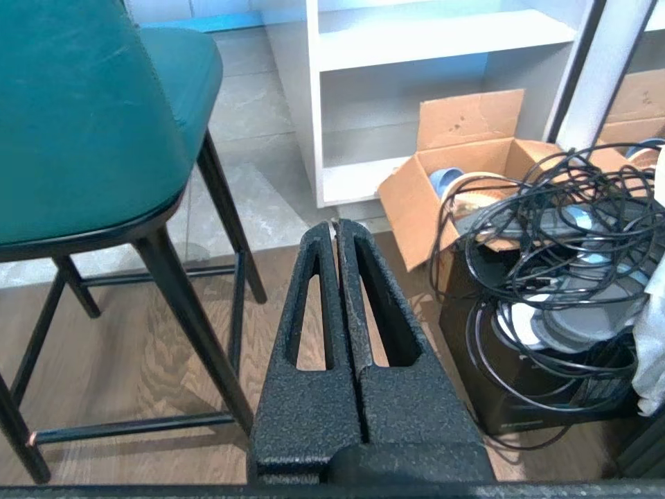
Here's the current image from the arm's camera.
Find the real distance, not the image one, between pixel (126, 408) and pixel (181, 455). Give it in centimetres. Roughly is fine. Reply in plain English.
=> Straight-line distance, pixel (126, 408) to pixel (181, 455): 16 centimeters.
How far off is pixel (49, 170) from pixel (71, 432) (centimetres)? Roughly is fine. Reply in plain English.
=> Straight-line distance, pixel (71, 432) to pixel (49, 170): 53 centimeters.
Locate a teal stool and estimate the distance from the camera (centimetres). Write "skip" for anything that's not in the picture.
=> (9, 118), 30 centimeters
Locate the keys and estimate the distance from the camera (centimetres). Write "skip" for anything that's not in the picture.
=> skip
